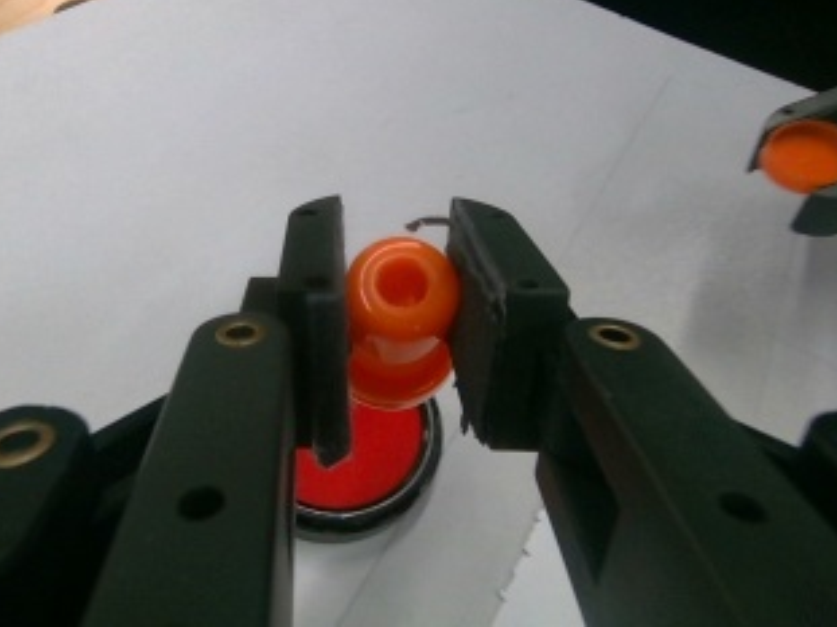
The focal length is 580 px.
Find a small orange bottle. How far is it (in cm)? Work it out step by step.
Position in the image: (399, 273)
Opposite edges: (403, 238), (403, 407)
Size in pixels = 407 − 238 = 169 px
True size ≈ 3.0 cm
Depth = focal length × true size / size in pixels = 580 × 3.0 / 169 = 10.3 cm
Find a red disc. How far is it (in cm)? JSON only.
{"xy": [348, 485], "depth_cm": 16.7}
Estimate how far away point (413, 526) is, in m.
0.17
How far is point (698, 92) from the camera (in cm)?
37.2
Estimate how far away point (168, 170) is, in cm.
25.5
